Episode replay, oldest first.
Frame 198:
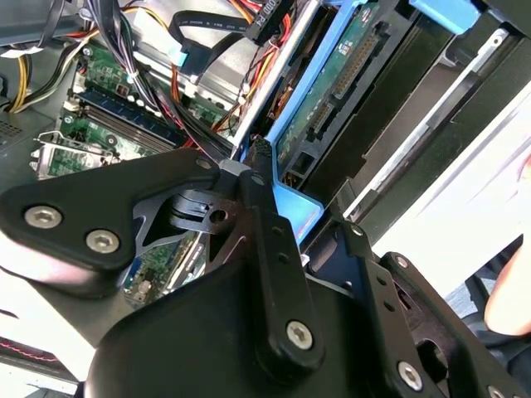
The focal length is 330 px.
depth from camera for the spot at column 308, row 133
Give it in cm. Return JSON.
{"answer_cm": 13.6}

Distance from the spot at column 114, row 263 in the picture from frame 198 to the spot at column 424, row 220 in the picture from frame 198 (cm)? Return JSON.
{"answer_cm": 40.8}

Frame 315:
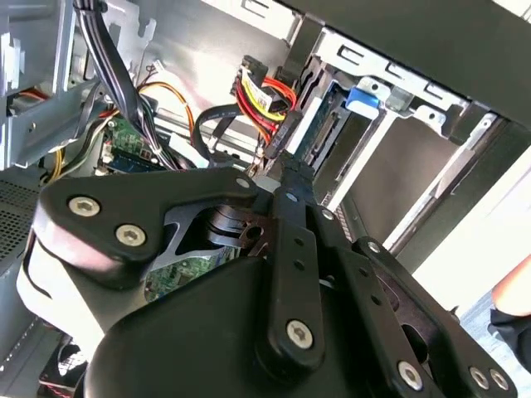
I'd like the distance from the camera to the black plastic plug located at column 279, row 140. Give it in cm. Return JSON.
{"answer_cm": 15.1}

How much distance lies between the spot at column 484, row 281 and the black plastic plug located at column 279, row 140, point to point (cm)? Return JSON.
{"answer_cm": 44.7}

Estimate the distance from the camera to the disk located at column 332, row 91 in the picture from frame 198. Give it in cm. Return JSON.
{"answer_cm": 12.8}

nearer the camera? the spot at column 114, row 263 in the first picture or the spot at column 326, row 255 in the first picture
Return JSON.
{"answer": "spot at column 114, row 263 in the first picture"}

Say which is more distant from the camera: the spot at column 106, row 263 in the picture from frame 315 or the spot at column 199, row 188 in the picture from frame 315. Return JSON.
{"answer": "spot at column 199, row 188 in the picture from frame 315"}

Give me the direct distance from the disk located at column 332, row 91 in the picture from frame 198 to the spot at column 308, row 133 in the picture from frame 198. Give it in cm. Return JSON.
{"answer_cm": 1.9}

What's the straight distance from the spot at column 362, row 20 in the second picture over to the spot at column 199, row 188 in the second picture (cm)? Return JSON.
{"answer_cm": 10.1}

